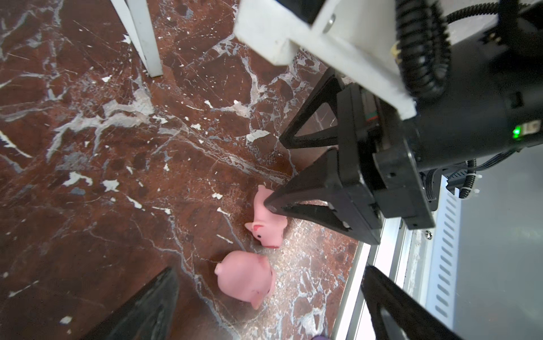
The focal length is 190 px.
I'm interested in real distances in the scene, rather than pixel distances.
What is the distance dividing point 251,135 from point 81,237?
15.4 cm

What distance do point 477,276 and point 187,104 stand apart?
1.292 feet

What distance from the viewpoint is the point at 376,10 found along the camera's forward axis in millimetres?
76

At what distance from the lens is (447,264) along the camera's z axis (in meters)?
0.229

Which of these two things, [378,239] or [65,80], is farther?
[65,80]

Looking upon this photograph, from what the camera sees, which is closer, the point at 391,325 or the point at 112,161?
the point at 391,325

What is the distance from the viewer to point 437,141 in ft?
0.298

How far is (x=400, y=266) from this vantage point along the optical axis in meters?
0.209

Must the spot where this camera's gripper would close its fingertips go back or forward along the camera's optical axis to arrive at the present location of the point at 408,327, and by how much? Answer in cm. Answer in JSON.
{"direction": "back", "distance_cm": 3.0}

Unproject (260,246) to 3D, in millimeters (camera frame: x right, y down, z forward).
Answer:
(-9, 65, 172)

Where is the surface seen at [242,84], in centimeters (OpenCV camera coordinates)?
(-3.2, -9.1, 22.0)

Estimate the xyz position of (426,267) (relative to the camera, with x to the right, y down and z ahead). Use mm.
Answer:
(178, 104, 217)

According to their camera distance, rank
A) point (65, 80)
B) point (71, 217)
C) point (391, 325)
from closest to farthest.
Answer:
point (391, 325)
point (71, 217)
point (65, 80)

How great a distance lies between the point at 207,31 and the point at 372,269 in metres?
0.270

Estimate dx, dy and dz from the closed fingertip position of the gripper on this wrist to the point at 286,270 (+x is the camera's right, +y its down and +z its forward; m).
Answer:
(0.016, 0.034, 0.078)

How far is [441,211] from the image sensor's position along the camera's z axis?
0.253 metres

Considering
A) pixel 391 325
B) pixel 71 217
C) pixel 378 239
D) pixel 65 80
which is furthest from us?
pixel 65 80

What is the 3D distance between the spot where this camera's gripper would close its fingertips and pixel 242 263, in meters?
0.053

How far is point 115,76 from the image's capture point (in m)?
0.177

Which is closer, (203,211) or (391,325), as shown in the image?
(391,325)

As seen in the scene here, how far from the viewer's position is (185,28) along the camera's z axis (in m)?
0.219

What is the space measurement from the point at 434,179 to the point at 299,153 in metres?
0.192

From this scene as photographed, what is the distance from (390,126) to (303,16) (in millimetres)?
57

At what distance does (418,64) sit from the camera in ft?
0.231

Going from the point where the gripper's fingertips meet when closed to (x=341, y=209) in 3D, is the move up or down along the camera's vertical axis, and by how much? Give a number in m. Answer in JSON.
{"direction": "up", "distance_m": 0.031}

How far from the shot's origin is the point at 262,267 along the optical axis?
0.144 m

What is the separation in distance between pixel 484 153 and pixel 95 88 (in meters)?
0.275
